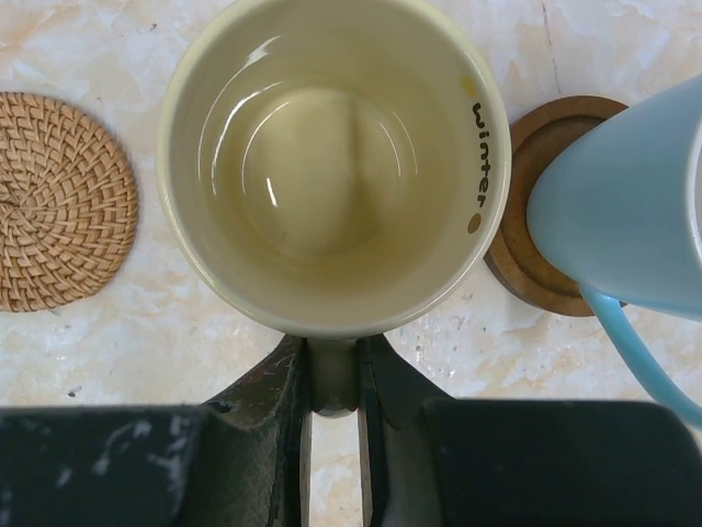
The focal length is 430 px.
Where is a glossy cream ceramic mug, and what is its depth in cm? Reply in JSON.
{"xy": [332, 159], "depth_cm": 14.5}
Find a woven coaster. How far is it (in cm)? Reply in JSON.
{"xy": [67, 180], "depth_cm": 19.0}
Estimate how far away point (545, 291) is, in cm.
21.3
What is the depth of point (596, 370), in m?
0.228
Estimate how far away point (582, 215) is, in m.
0.158
